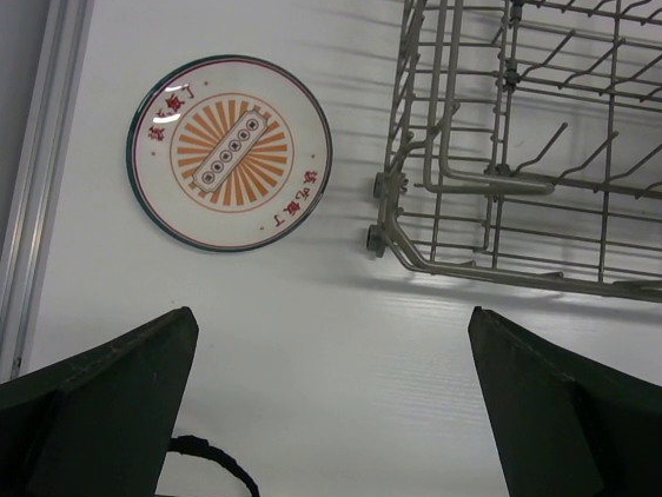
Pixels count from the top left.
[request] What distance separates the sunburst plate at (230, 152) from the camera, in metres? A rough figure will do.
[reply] 0.47
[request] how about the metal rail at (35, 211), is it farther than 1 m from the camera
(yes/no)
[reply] No.
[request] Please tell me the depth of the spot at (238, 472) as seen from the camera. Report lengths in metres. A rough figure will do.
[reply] 0.41
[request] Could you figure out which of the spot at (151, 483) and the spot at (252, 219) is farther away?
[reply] spot at (252, 219)
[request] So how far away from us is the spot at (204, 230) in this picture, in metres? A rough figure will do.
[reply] 0.46
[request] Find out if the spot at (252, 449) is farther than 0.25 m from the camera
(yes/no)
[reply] Yes.
